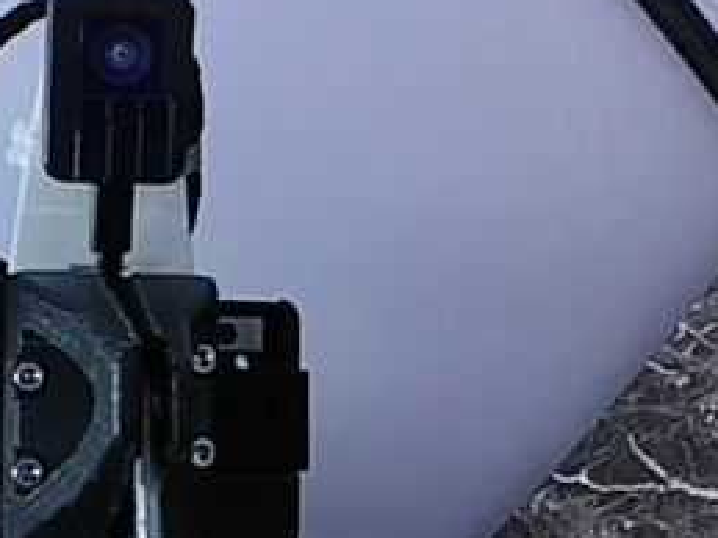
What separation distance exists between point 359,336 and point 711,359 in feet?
0.876

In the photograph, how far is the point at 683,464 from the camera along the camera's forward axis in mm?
601

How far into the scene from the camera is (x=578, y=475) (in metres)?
0.684

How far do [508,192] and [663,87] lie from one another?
184mm

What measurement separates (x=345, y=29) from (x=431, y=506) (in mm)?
377

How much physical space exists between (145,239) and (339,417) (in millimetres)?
497

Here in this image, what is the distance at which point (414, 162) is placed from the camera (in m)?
0.738

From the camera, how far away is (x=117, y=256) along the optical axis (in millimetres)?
238

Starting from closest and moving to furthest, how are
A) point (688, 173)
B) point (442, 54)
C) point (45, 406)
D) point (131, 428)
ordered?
1. point (131, 428)
2. point (45, 406)
3. point (442, 54)
4. point (688, 173)

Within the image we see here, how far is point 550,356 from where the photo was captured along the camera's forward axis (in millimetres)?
767

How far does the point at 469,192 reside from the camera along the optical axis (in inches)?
29.51

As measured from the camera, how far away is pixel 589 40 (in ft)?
2.568

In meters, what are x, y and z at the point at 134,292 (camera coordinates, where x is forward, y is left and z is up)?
(0.209, 0.050, -0.005)

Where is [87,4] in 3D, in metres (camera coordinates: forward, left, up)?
(0.218, 0.063, 0.065)

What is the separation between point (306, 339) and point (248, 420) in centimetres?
47.8

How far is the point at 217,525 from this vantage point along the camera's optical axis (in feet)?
0.722

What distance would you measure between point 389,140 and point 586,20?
21.1 centimetres

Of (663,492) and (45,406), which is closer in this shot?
(45,406)

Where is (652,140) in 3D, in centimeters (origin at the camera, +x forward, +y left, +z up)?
(79.7, -25.5, 11.5)

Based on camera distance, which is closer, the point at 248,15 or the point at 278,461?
the point at 278,461

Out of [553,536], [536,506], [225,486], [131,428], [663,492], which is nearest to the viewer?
[131,428]

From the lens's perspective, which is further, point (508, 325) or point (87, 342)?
point (508, 325)

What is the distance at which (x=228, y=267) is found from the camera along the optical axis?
2.288 feet
